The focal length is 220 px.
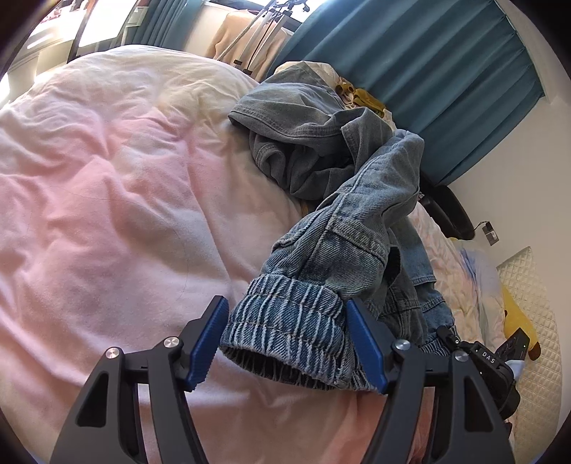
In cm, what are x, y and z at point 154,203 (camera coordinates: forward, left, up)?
(14.8, 10.2, 3.1)

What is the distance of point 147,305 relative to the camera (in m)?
0.116

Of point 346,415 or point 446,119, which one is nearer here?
point 346,415

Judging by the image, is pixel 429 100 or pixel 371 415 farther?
pixel 429 100

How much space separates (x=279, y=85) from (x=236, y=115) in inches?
4.39

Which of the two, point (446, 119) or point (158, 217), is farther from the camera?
point (446, 119)

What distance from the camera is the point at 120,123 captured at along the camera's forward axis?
16.6 cm

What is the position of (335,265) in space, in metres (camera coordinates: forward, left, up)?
(0.131, -0.031, -0.013)

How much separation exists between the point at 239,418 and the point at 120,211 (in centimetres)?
16.9

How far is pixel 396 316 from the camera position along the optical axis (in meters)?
0.192

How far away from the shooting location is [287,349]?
95mm

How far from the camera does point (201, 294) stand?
14.5 cm

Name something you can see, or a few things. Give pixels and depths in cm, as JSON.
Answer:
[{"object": "ribbed cuff", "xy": [286, 321], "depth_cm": 10.4}, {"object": "teal curtain", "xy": [428, 89], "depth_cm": 96.2}, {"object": "bed", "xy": [107, 185], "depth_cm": 12.6}]

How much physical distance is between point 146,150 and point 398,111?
159.5 centimetres

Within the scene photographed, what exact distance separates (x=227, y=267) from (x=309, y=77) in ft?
1.330

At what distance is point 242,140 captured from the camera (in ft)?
0.874

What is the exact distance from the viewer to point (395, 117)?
1206 mm

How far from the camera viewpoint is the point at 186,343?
0.248 ft
